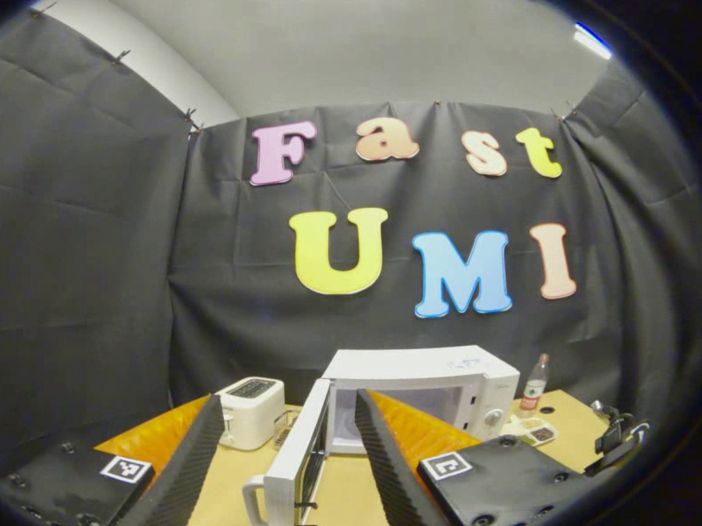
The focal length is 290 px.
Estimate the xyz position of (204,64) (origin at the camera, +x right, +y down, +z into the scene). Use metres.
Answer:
(-1.197, -2.158, 1.761)

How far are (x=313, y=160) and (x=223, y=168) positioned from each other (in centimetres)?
41.2

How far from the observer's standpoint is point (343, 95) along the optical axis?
240.2 cm

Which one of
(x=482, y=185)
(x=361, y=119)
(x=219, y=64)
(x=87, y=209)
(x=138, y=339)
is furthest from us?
(x=219, y=64)

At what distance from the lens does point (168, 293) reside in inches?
36.46

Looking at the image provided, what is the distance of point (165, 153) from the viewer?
3.109 feet

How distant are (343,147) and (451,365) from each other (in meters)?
0.986

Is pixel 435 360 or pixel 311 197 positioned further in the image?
pixel 311 197

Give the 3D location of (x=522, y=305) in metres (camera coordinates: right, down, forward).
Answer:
(0.641, 0.165, 0.891)

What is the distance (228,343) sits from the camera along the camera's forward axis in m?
0.914

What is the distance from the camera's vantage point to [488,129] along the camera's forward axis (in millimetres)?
1038

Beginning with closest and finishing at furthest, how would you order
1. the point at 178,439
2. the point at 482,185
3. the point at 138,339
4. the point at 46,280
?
1. the point at 178,439
2. the point at 46,280
3. the point at 138,339
4. the point at 482,185

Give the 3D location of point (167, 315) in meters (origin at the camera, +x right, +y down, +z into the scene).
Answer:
(-0.692, 0.232, 0.901)

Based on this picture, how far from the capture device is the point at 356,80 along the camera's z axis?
218.3 cm

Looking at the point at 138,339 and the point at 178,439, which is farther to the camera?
the point at 138,339

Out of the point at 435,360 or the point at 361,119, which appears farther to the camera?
the point at 361,119

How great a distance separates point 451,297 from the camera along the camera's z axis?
0.926m

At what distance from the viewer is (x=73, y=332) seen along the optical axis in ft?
1.612

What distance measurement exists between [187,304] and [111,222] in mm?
463

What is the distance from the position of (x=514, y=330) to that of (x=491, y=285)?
20.8 centimetres

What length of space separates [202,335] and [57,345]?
1.837 ft

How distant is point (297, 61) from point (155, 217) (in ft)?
7.044

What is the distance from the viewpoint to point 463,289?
92.7 centimetres
